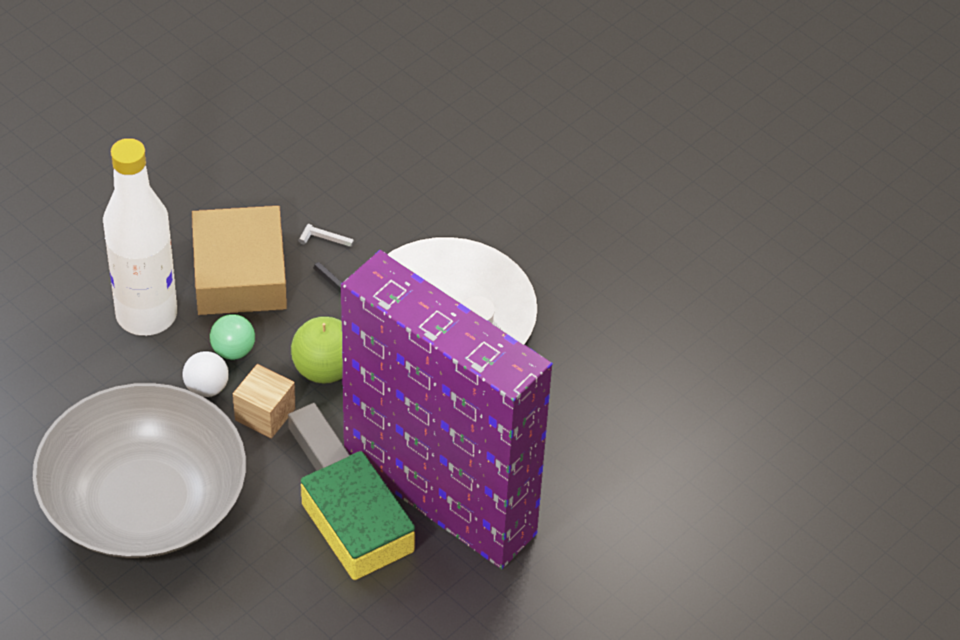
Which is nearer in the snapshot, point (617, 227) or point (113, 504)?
point (113, 504)

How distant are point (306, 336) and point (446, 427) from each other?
0.244 m

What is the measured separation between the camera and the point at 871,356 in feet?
7.917

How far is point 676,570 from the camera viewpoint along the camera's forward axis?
2.249 meters

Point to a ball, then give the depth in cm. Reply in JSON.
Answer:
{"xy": [232, 337], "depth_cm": 235.4}

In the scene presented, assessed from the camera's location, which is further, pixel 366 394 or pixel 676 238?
pixel 676 238

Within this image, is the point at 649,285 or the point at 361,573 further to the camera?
the point at 649,285

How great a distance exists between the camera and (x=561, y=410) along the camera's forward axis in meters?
2.359

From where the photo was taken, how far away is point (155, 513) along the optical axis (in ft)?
7.432

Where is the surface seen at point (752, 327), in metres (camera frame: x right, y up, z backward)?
(0.268, -0.007, -2.431)

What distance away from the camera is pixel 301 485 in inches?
88.83

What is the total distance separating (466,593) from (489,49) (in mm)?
693

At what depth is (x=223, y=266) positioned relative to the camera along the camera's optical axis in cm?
240.5

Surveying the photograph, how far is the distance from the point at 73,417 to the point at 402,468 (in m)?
0.311

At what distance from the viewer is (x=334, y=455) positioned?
2.287 metres

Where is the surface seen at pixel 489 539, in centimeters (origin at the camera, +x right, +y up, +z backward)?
(0.9, -19.8, -222.3)

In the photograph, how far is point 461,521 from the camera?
2.238 meters

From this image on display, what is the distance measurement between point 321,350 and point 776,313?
0.459m
